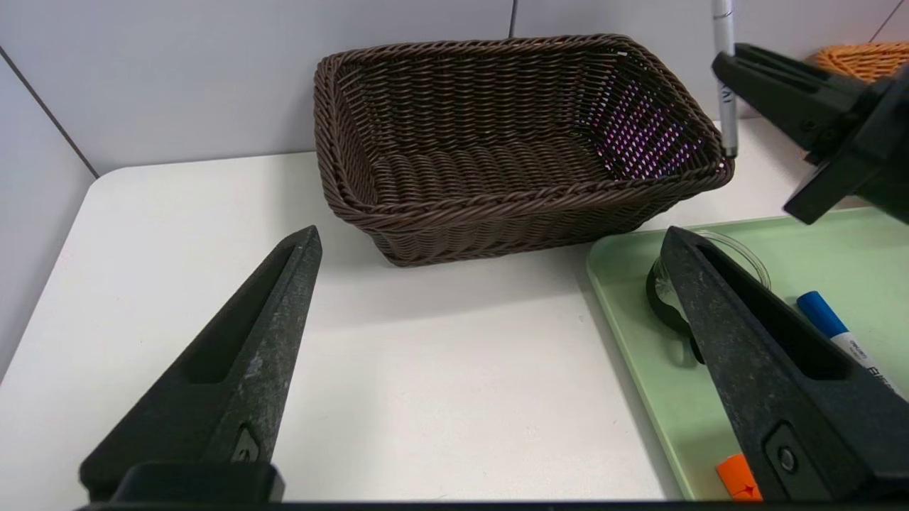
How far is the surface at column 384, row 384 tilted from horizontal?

Roughly 0 deg

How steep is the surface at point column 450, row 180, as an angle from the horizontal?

Roughly 1 deg

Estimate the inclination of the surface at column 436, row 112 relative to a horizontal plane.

Roughly 80 deg

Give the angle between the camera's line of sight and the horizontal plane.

Roughly 52 deg

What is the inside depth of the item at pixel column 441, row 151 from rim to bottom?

Roughly 94 mm

